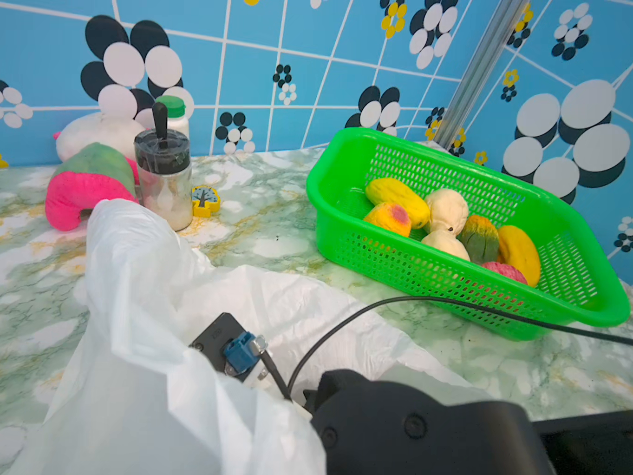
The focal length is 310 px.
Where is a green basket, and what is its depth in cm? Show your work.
Pixel: (578, 291)
Opposite edges: (307, 183), (622, 289)
Size in pixels = √((622 − 307)² + (289 − 183)²) = 332 px
Physical size ≈ 37.7 cm
Distance from the camera = focal length × physical size ÷ size in pixels = 310 × 37.7 ÷ 332 = 35.2 cm
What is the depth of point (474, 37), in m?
0.692
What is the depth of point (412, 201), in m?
0.481
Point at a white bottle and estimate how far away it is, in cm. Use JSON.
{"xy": [176, 117], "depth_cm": 45.5}
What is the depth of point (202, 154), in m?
0.620
